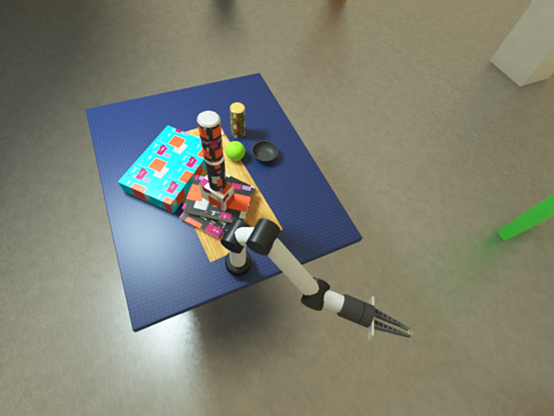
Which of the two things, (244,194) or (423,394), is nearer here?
(244,194)

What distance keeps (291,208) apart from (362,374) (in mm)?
1027

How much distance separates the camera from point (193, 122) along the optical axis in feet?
4.089

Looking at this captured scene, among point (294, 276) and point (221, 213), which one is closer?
point (294, 276)

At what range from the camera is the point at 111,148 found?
114.8 centimetres

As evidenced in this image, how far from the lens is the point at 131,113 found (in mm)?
1243

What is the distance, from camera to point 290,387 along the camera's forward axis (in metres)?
1.514

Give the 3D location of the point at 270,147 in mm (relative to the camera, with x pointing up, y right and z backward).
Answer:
(228, -25, -1195)

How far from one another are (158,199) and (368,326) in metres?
0.710

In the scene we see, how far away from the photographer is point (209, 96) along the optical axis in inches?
52.31

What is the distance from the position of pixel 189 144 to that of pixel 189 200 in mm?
227

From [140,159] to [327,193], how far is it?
0.652 meters

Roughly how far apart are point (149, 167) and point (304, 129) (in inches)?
61.26

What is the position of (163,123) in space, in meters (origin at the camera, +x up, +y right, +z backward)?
(0.326, -0.439, -1.230)

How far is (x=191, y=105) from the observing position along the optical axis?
1295mm

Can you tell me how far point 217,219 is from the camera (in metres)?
1.014

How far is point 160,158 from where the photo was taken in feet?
3.528

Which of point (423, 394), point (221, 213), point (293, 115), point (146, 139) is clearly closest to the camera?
point (221, 213)

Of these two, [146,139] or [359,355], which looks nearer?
[146,139]

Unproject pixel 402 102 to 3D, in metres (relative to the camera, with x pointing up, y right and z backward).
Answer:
(0.884, 1.053, -2.657)

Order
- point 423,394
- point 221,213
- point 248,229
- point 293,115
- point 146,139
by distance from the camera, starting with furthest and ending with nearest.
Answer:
point 293,115 → point 423,394 → point 146,139 → point 221,213 → point 248,229

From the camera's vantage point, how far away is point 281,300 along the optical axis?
172.3 cm

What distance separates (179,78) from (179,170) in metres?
1.838
